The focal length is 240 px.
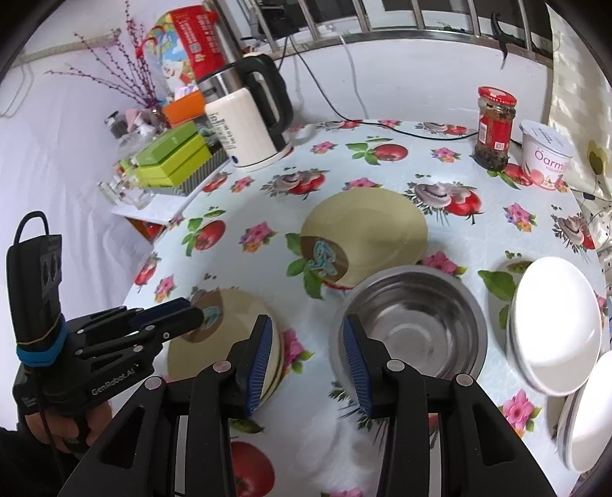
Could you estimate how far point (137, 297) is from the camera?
0.358 meters

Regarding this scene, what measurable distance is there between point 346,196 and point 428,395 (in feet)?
0.901

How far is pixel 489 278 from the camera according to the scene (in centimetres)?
19.5

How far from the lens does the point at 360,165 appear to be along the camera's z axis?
14.64 inches

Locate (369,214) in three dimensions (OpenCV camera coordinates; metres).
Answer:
(0.081, -0.058, 0.286)

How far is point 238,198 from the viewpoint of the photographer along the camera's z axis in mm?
419

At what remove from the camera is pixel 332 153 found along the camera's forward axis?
0.423m

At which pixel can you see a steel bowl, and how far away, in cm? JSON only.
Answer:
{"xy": [417, 325], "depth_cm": 19.8}

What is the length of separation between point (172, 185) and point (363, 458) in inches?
25.59

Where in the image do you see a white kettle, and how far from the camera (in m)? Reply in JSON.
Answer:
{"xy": [249, 126], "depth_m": 0.397}

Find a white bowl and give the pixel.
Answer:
(555, 325)

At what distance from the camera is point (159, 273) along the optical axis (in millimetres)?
372

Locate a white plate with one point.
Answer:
[585,413]

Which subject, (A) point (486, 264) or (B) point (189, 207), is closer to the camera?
(A) point (486, 264)

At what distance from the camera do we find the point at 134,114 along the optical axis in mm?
674

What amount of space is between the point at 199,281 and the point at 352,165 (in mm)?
313

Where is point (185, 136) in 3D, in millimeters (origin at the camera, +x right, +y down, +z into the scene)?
(-312, -323, 494)

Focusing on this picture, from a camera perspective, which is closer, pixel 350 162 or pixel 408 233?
pixel 408 233

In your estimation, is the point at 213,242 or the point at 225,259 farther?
the point at 213,242

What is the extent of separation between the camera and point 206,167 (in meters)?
0.538

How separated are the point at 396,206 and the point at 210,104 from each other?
1.303 ft
